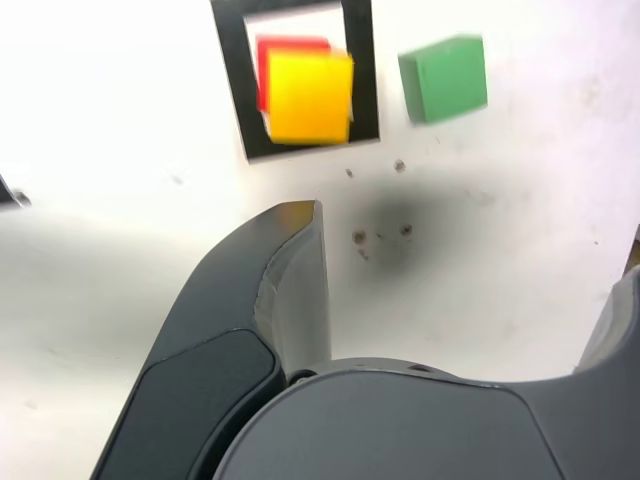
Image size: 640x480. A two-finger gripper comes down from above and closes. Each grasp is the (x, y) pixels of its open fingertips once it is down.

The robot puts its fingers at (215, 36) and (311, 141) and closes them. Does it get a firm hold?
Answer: No

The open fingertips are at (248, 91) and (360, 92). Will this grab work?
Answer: Yes

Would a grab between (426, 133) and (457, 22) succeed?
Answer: Yes

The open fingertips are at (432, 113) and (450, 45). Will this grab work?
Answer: No

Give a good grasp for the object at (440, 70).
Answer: [[427, 13], [433, 141]]

